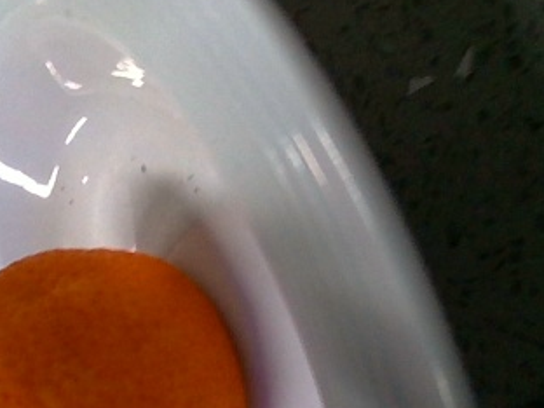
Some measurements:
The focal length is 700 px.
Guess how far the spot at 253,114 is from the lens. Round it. ~8 cm
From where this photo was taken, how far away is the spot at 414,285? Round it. ~7 cm
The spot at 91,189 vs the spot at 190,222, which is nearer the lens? The spot at 190,222
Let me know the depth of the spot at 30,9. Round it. ~14 cm
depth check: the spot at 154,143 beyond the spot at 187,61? Yes
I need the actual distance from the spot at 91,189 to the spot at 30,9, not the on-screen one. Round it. ~6 cm
